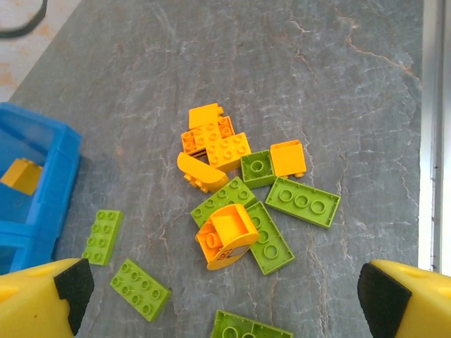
Question: Which direction, right or left as seen in the image, should the green lego located at (141, 290) be nudged to get it closer to the olive-green lego located at (271, 251)?
Answer: right

Question: Which direction, left or right, is a sideways-moving arm going if it passes over the olive-green lego located at (271, 251) before the green lego located at (141, 290)?
Answer: left

